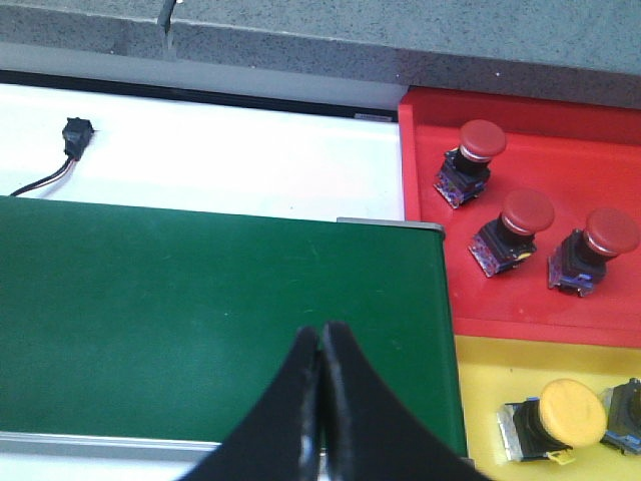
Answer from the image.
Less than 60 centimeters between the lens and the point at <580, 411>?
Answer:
Yes.
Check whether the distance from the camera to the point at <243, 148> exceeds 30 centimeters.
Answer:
Yes.
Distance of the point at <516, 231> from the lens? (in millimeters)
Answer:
362 millimeters.
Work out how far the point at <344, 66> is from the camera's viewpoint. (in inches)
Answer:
17.3 inches.
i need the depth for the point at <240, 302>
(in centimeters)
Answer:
31.1 centimeters.
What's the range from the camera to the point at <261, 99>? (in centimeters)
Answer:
49.9 centimeters.
